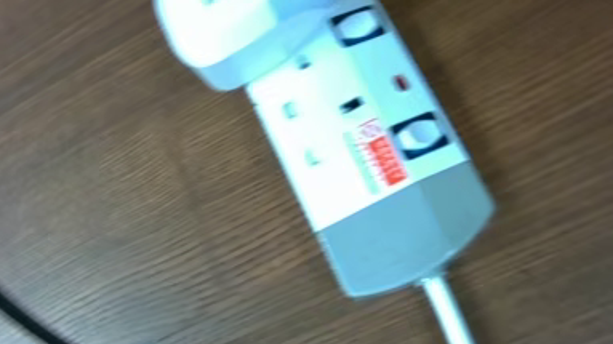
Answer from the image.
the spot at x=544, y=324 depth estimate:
0.197 m
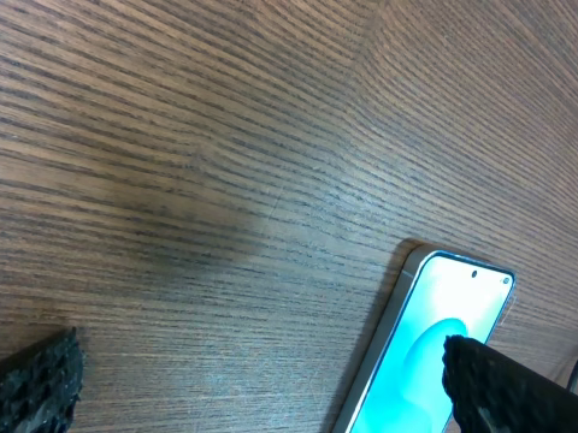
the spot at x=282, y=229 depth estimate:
0.117 m
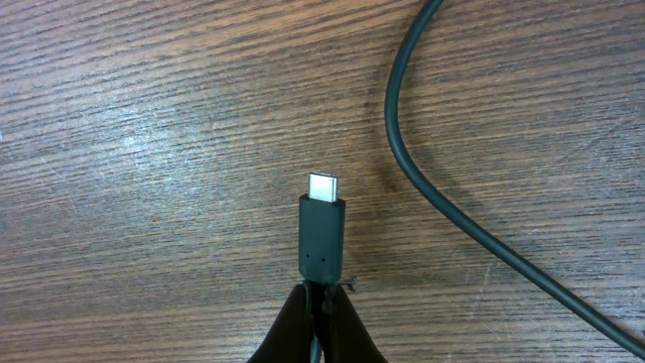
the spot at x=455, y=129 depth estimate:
0.100 m
